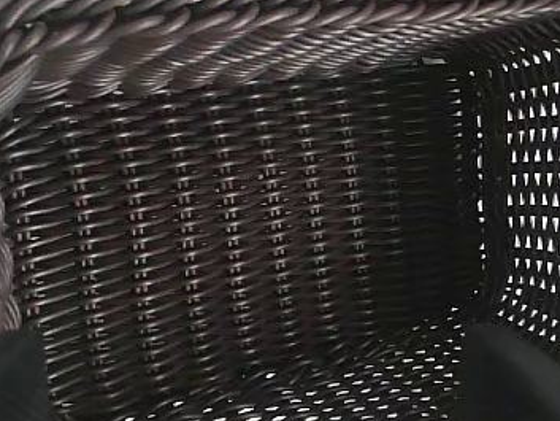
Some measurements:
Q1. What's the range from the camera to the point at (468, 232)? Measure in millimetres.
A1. about 365 millimeters

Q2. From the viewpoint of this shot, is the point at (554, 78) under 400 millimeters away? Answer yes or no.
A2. yes

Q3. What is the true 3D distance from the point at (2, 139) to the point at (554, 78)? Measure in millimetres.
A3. about 211 millimeters

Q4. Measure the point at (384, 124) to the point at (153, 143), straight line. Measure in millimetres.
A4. about 101 millimeters

